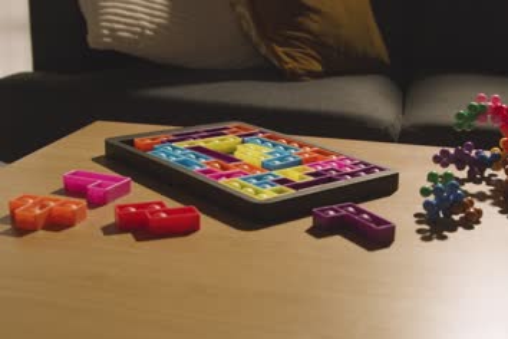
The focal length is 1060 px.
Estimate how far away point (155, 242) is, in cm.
83.5
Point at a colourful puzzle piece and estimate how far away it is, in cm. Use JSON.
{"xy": [157, 219], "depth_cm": 84.3}
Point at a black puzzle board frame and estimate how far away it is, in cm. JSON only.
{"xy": [240, 198], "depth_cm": 88.2}
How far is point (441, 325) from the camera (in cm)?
73.2
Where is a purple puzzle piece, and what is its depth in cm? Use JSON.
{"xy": [355, 221], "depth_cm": 87.0}
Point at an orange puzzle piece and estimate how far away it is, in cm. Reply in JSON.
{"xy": [46, 211], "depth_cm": 85.1}
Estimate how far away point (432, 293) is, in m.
0.774
